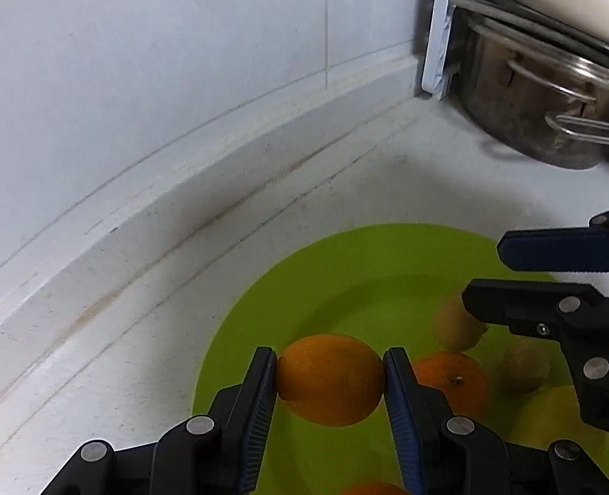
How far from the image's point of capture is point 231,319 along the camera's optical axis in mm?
176

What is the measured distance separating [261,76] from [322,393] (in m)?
0.211

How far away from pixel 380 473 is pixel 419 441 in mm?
92

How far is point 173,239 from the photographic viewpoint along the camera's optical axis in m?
0.233

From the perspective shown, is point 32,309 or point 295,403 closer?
point 295,403

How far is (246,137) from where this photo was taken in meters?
0.239

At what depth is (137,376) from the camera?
7.06 inches

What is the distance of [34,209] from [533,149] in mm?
390

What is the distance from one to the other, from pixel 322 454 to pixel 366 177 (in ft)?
0.660

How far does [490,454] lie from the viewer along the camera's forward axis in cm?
5.9

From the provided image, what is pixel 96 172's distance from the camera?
18.1 cm

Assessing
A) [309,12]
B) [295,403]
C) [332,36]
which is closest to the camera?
[295,403]

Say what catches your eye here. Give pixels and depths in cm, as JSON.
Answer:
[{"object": "white speckled counter", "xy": [107, 384], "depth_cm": 17.5}, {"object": "white plastic bracket", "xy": [438, 33], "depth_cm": 29.0}]

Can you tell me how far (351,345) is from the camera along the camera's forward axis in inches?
4.35

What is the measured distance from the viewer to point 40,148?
0.479 feet

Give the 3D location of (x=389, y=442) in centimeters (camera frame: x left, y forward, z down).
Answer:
(-3.8, 14.8, 9.0)

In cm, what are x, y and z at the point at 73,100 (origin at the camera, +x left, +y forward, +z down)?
(11.8, 14.8, -7.5)

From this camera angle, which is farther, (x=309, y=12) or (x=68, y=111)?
(x=309, y=12)
